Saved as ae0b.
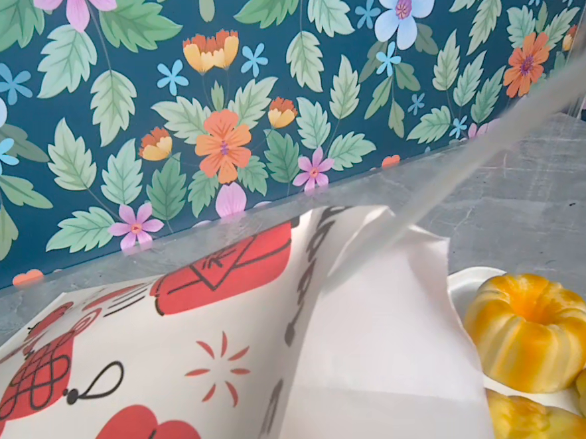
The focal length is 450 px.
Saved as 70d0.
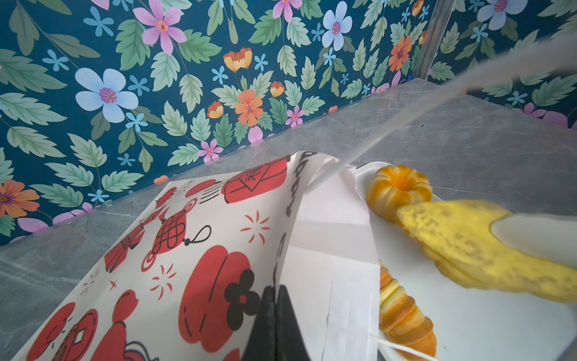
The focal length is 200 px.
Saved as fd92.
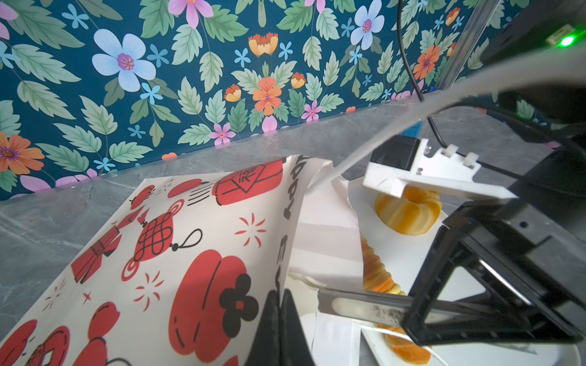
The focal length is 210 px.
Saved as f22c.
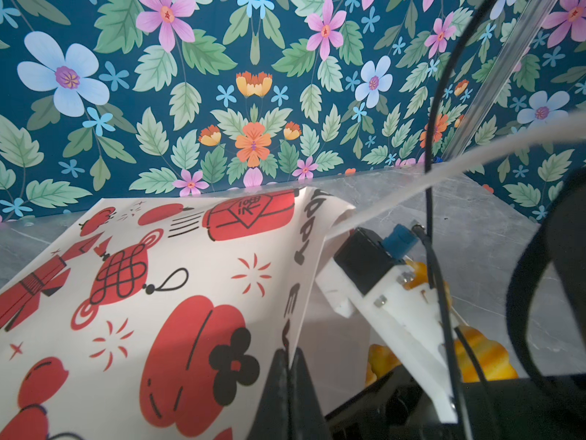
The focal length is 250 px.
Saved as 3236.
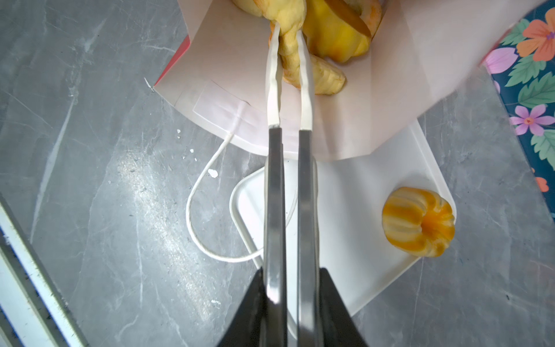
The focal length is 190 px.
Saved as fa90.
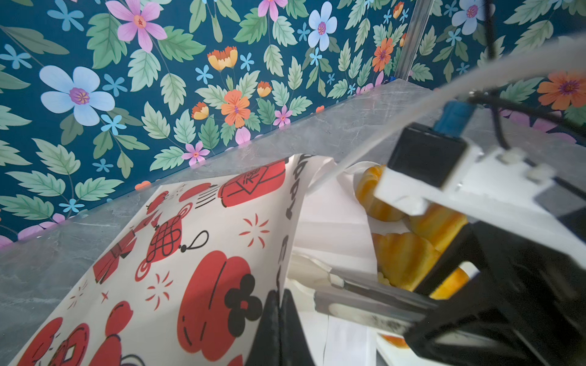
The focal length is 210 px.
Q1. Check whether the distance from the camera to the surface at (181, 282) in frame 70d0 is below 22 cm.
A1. yes

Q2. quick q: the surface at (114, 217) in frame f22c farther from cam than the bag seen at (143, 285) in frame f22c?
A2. yes

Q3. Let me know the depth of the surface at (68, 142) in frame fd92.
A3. It's about 39 cm away.

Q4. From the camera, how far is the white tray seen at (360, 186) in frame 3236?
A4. About 29 cm from the camera.

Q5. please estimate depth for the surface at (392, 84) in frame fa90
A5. It's roughly 65 cm from the lens.

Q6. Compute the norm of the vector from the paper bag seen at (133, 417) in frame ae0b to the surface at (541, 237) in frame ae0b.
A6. That's roughly 50 cm.

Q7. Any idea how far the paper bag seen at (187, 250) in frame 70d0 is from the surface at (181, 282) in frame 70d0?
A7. Around 2 cm.

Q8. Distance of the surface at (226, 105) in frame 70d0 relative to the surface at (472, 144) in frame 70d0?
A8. Around 53 cm, point to point.

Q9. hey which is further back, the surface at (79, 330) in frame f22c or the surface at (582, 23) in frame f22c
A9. The surface at (582, 23) in frame f22c lies farther out.

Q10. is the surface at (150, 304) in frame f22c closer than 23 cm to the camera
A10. yes

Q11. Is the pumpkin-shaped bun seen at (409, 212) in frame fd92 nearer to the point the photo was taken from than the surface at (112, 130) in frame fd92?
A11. yes

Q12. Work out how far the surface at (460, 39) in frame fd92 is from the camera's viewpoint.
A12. It's 59 cm away.

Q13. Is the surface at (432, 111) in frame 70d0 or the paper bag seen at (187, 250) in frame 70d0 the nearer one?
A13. Should be the paper bag seen at (187, 250) in frame 70d0.

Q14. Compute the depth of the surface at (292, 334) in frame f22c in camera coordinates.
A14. Close to 9 cm.

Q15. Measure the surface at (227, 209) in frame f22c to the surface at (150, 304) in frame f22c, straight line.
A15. roughly 7 cm

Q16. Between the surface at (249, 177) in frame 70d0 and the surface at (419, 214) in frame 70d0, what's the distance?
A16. 18 cm or so.

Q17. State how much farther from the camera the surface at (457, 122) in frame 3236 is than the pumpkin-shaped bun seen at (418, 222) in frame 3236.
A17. by 9 cm

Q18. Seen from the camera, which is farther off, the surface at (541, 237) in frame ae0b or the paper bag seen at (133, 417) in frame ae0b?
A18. The surface at (541, 237) in frame ae0b is further away.

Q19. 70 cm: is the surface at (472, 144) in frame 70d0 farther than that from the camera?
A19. no

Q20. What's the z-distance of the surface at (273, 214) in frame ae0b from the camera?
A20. The depth is 55 cm.

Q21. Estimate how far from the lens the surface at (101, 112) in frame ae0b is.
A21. The depth is 46 cm.

